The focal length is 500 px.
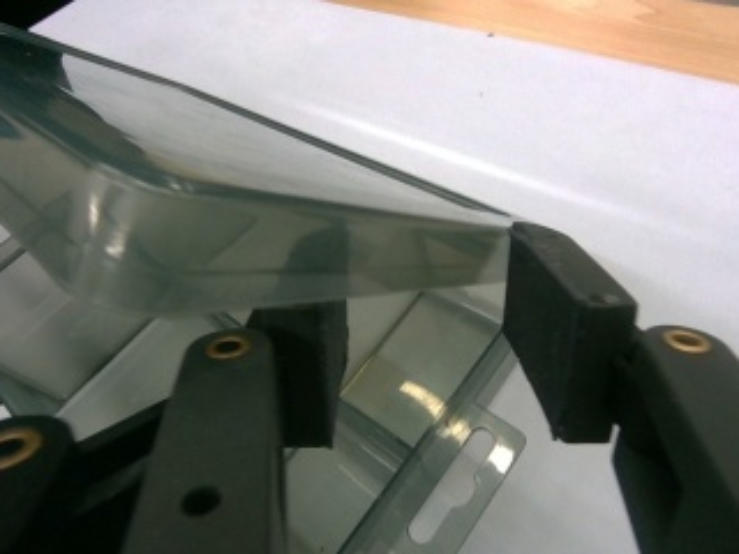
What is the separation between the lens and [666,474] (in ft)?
0.215

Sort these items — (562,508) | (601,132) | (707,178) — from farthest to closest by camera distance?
(601,132)
(707,178)
(562,508)

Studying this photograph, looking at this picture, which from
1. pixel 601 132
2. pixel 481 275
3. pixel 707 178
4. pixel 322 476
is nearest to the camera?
pixel 481 275

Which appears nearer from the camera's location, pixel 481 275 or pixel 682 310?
pixel 481 275

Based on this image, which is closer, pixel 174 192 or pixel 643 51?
pixel 174 192

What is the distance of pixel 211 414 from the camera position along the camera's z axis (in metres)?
0.063

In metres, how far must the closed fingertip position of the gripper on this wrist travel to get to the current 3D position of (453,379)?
0.072

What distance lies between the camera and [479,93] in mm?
263

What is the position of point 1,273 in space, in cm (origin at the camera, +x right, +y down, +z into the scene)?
(-15.3, -0.1, 21.5)

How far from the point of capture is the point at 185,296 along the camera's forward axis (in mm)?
68

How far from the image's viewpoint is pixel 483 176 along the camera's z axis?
0.228m

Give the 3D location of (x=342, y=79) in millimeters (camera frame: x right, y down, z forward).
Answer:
(-16, -118, 300)

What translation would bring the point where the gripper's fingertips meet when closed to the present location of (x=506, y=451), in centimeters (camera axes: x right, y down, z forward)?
(2.1, 3.8, 1.4)

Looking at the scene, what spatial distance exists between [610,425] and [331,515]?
0.350ft

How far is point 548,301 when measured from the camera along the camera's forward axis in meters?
0.088

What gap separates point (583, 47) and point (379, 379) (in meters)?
0.249

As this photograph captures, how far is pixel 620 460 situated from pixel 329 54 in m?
0.304

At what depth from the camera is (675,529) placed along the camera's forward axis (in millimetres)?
59

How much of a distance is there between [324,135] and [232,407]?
229 millimetres

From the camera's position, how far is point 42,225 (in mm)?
69

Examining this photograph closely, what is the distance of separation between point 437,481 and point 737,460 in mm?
82

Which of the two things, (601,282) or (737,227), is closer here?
(601,282)

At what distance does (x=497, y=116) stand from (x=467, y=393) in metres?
0.165

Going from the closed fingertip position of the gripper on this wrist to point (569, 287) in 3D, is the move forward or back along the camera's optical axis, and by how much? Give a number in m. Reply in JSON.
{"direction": "back", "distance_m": 0.031}

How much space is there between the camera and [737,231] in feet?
0.596

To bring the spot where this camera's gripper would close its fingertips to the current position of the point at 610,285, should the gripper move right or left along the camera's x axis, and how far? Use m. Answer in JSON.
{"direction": "right", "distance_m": 0.026}

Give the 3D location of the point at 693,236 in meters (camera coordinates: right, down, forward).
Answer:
(0.124, -0.015, 0.185)
